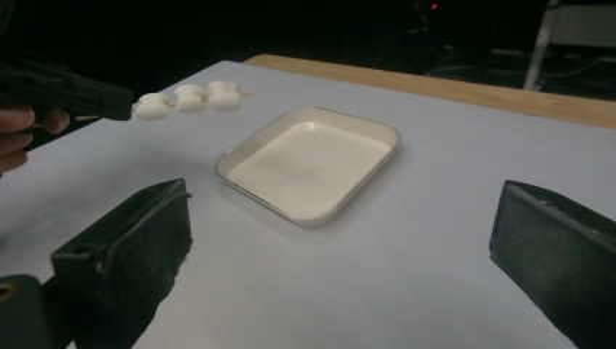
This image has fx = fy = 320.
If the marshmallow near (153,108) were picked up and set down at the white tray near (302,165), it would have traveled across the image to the right.
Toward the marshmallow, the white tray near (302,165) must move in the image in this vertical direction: up.
